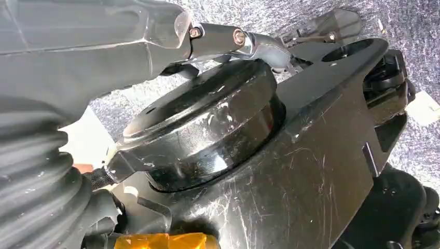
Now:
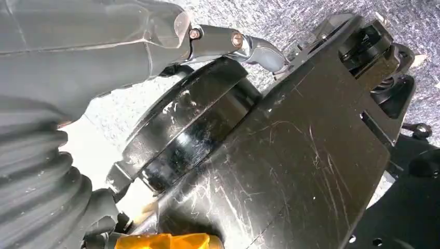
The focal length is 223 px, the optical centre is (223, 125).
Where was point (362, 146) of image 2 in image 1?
[357, 176]
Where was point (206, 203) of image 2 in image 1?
[222, 220]
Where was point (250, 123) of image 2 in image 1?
[277, 146]
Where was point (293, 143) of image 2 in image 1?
[307, 170]
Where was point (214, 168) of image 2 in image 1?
[236, 189]
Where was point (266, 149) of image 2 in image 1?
[285, 174]
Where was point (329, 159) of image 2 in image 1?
[331, 187]
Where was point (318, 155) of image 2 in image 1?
[324, 183]
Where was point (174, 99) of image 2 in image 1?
[210, 110]
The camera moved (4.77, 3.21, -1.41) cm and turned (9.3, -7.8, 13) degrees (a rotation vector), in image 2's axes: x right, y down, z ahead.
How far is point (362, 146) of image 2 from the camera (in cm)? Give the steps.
Same point in image 1: (357, 176)
Lens distortion: small
With the camera's turn undone = (357, 176) rotated by (-9.3, 7.8, -13) degrees = (424, 182)
Parallax in x = 424 − 362 = 62 px
Pixels from centre = 424 − 223 = 201 px
Depth = (focal length × move right − pixels from centre × move ahead) / parallax = (223 × 4.77 − 201 × (-1.41)) / 62 = (1063.71 − (-283.41)) / 62 = 1347.12 / 62 = 21.7 cm
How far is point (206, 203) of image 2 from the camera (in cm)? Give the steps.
Same point in image 1: (222, 220)
Lens distortion: small
With the camera's turn undone = (222, 220) rotated by (-9.3, 7.8, -13) degrees = (282, 262)
Parallax in x = 282 − 206 = 76 px
Pixels from centre = 282 − 223 = 59 px
Depth = (focal length × move right − pixels from centre × move ahead) / parallax = (223 × 4.77 − 59 × (-1.41)) / 76 = (1063.71 − (-83.19)) / 76 = 1146.9 / 76 = 15.1 cm
